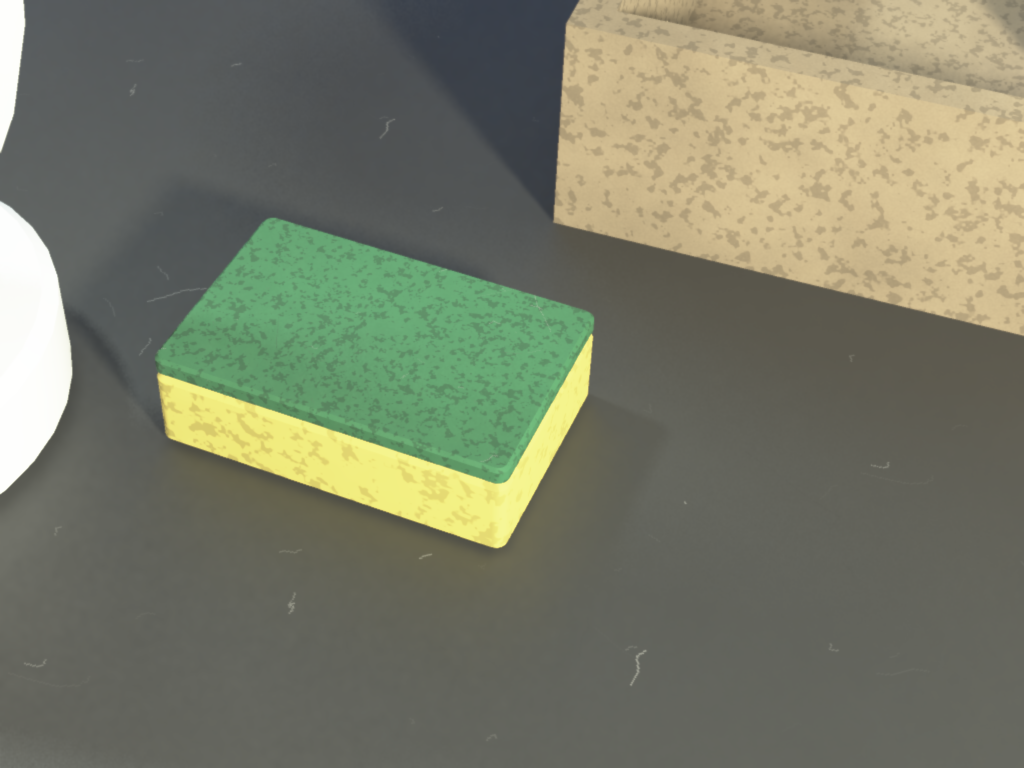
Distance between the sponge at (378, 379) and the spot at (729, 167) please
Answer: 0.13 m.
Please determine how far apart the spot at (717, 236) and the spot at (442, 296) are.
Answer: 0.10 m.
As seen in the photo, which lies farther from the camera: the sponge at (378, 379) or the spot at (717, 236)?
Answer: The spot at (717, 236).
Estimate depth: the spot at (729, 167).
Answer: 0.54 m.
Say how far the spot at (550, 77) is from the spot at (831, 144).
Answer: 0.14 m.
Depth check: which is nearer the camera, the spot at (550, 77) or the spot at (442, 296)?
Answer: The spot at (442, 296).
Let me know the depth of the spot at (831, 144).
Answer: 0.52 m.
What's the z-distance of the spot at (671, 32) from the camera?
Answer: 0.52 m.
